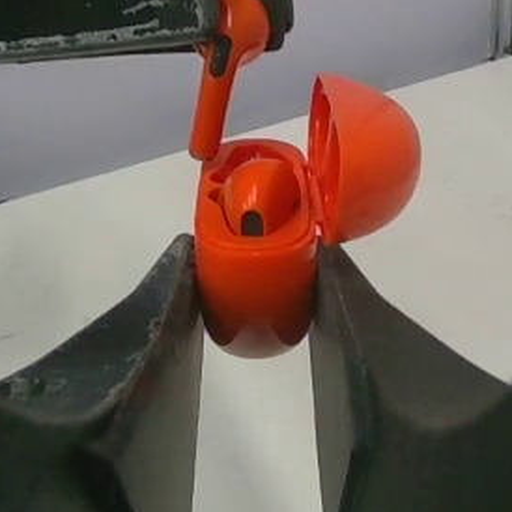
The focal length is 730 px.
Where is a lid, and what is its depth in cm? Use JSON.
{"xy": [365, 142], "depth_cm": 11.4}
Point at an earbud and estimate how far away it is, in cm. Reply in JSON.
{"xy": [240, 40], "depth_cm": 13.1}
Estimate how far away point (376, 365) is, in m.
0.082
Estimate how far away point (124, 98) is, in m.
0.804
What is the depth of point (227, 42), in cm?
13.0
